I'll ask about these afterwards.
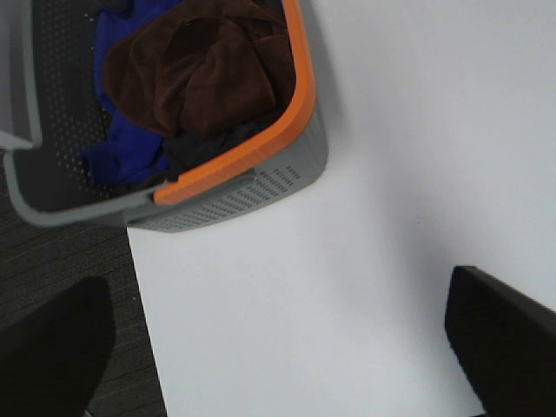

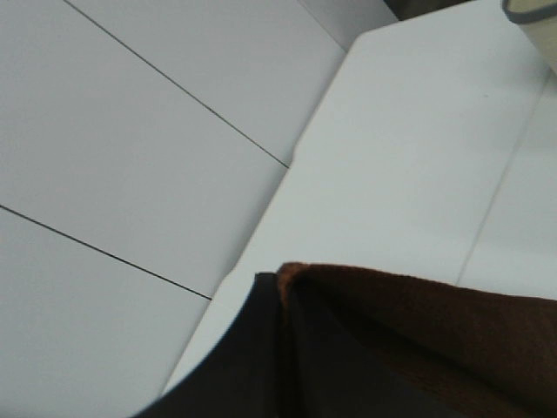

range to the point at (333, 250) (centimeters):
85.8
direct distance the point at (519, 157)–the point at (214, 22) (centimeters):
72.5
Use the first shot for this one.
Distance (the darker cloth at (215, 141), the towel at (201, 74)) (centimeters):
6.6
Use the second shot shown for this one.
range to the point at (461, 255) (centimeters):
65.3
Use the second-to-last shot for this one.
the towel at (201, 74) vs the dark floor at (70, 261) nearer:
towel
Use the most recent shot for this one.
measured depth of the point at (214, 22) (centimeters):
102.8
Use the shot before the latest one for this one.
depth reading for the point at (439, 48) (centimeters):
48.1
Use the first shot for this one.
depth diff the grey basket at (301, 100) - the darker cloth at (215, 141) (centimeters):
-13.7
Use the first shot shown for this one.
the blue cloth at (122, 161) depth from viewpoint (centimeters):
47.2
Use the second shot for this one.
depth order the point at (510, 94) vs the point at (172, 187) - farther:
point at (172, 187)
